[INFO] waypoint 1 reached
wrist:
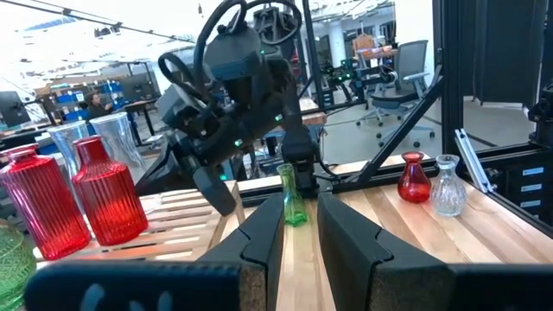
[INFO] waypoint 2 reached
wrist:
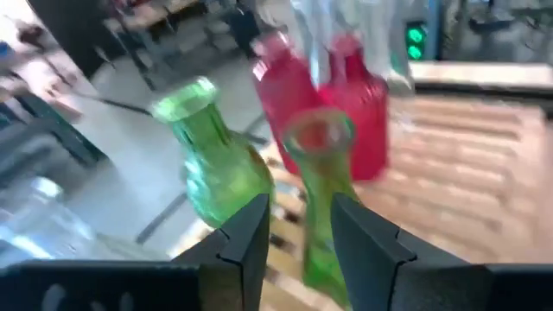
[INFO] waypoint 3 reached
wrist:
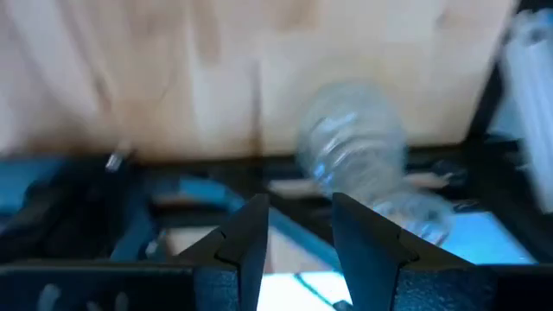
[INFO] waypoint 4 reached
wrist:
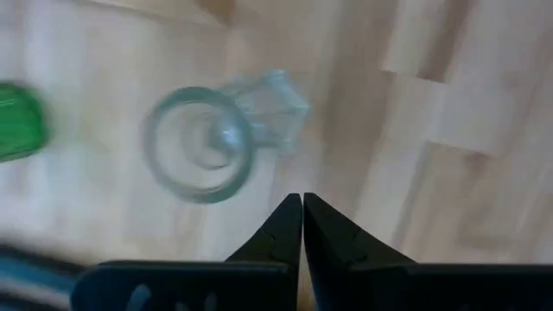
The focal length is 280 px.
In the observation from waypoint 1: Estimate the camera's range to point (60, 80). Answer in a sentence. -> The depth of point (60, 80) is 442 centimetres.
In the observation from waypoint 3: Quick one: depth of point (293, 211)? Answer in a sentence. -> The distance between the lens and point (293, 211) is 19 centimetres.
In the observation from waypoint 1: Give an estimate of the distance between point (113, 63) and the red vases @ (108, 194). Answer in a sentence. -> Measured point to point, point (113, 63) and the red vases @ (108, 194) are 541 centimetres apart.
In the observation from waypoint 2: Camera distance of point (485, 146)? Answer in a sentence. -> The range from the camera to point (485, 146) is 26 centimetres.
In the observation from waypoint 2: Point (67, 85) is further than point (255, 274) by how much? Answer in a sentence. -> Along the depth axis, point (67, 85) lies beyond point (255, 274) by 418 centimetres.
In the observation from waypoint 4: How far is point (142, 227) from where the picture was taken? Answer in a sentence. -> Judging by eye, point (142, 227) is 24 centimetres from the camera.
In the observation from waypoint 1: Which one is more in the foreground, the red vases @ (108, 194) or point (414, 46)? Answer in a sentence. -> Between the red vases @ (108, 194) and point (414, 46), the lens is nearest to the red vases @ (108, 194).
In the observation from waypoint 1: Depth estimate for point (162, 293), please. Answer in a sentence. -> Point (162, 293) lies at roughly 3 centimetres from the camera.
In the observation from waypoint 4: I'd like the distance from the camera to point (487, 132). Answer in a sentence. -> The picture puts point (487, 132) at a depth of 19 centimetres.
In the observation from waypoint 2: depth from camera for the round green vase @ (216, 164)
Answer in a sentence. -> The round green vase @ (216, 164) is at a depth of 20 centimetres.
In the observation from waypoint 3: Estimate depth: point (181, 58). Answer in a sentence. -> The z-distance from the camera to point (181, 58) is 21 centimetres.
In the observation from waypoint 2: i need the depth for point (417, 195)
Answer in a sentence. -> Point (417, 195) appears at a camera distance of 24 centimetres.
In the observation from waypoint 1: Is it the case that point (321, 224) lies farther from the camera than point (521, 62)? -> No
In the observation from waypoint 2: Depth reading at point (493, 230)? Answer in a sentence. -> In camera coordinates, point (493, 230) has a depth of 20 centimetres.
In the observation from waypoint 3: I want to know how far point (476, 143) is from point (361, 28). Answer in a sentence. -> Measured point to point, point (476, 143) and point (361, 28) are 15 centimetres apart.
